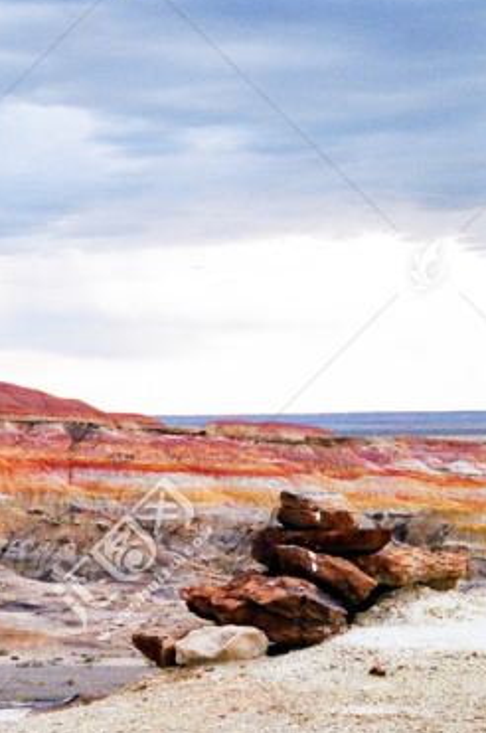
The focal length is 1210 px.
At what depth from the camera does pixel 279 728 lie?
1218cm

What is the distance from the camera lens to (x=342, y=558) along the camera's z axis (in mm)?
16986

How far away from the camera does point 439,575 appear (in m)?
17.3

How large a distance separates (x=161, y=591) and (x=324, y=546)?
50239mm

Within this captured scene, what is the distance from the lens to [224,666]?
15031mm

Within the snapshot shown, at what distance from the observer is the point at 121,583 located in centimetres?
6744

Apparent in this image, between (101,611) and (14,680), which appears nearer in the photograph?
(14,680)

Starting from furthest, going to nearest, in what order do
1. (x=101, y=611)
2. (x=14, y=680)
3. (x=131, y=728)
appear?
(x=101, y=611), (x=14, y=680), (x=131, y=728)

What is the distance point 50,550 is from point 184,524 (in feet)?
30.0

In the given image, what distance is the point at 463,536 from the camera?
231 ft

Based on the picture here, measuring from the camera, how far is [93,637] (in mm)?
53846

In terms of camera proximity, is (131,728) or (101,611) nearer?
(131,728)

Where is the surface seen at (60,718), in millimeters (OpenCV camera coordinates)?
(-2140, 4138, 13788)

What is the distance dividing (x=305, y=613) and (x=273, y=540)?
6.76 ft

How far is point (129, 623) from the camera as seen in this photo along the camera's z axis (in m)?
57.3

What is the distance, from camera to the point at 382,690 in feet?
43.3

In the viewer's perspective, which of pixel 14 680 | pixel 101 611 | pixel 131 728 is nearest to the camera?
pixel 131 728

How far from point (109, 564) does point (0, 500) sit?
9.53m

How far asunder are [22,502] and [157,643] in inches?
2433

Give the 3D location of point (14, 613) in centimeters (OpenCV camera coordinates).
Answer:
(-1122, 1214, 5819)

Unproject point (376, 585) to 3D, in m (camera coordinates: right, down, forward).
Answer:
(1.85, 3.05, 16.78)

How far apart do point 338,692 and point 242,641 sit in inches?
94.1
